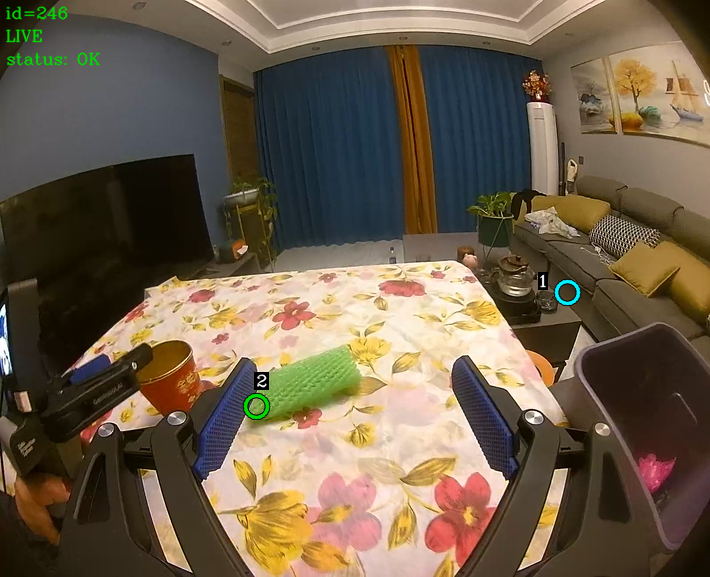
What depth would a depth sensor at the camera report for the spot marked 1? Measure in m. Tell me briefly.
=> Around 1.45 m.
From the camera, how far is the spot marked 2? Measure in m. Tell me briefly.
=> 0.24 m, roughly.
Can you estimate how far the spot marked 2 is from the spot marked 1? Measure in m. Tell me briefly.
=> It comes to 1.98 m.
